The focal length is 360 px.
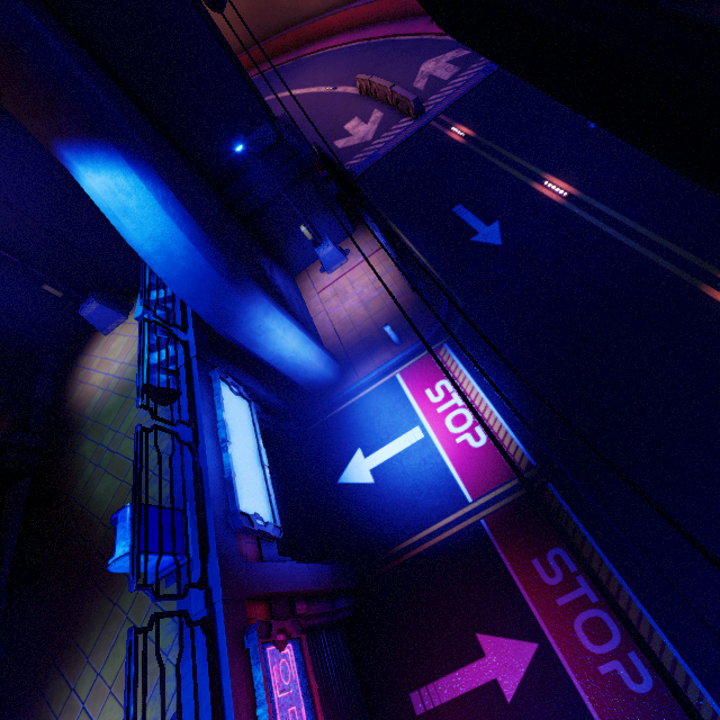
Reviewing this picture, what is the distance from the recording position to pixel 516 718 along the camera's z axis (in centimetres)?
680

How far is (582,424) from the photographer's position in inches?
337

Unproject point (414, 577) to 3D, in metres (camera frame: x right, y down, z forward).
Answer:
(1.31, 5.24, 8.66)

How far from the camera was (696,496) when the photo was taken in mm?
7086

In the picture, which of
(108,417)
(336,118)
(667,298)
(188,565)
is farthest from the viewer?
(336,118)

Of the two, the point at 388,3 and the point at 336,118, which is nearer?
the point at 336,118

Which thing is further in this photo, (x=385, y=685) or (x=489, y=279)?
(x=489, y=279)

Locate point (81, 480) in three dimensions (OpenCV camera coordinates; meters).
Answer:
(-6.89, 2.99, 8.91)

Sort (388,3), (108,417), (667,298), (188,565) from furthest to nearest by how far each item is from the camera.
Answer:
1. (388,3)
2. (108,417)
3. (667,298)
4. (188,565)

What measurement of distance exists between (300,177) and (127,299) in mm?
7546

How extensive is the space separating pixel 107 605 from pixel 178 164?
36.3 feet

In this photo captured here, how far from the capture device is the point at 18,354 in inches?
467

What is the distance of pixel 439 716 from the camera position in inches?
288

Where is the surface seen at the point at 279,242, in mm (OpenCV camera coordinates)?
(-3301, -4824, 14773)

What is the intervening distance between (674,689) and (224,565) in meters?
5.96

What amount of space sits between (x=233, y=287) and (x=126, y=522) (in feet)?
17.0

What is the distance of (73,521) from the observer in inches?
328

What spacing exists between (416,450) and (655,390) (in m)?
5.77

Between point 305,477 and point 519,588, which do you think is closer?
point 519,588

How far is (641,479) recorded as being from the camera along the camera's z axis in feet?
24.9

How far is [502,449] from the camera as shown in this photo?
2.06 meters

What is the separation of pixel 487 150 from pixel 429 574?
600 inches

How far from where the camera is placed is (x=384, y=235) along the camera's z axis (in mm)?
12656
